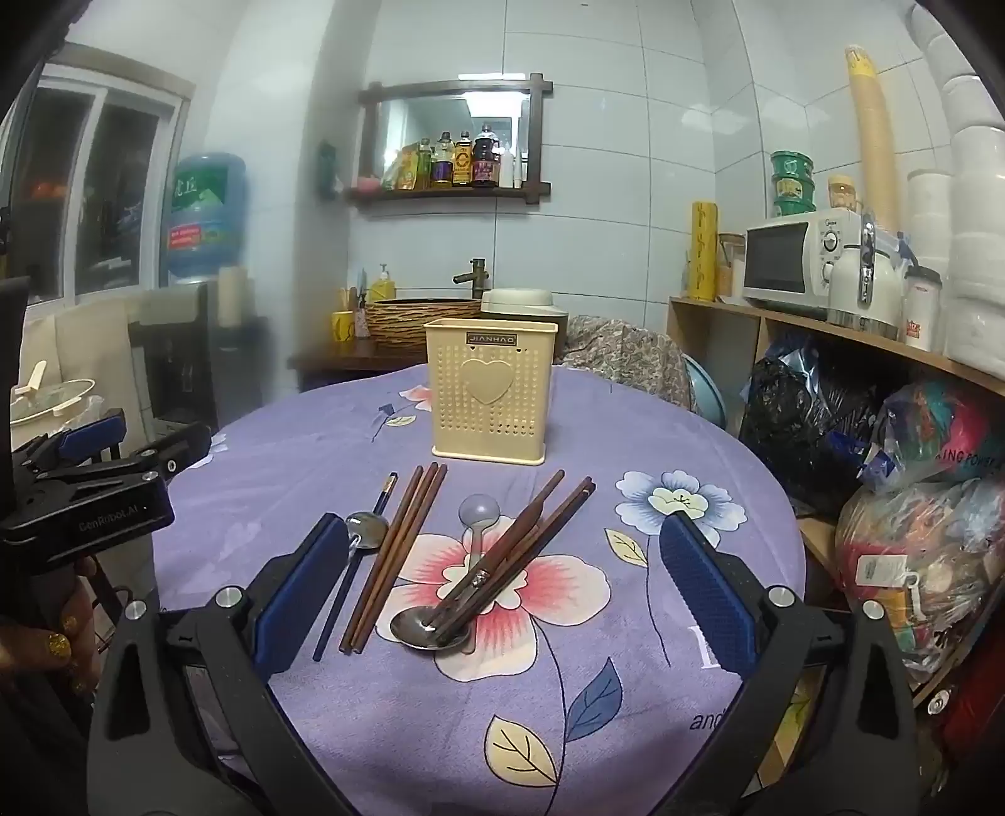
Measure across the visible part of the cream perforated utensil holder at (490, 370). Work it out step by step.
Real span ≈ 12.9 cm
Edge pixels: (430, 384), (548, 394)
Span in the image = √((548 - 430)² + (394 - 384)²) = 118 px
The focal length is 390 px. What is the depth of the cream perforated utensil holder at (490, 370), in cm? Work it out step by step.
Distance = focal length × real span / span in the image = 390 × 12.9 / 118 = 42.6 cm
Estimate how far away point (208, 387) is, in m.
0.856
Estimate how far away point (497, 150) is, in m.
1.154
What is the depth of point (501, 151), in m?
1.160
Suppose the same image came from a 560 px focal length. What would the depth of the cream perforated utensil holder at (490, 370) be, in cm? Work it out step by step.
Distance = focal length × real span / span in the image = 560 × 12.9 / 118 = 61.2 cm
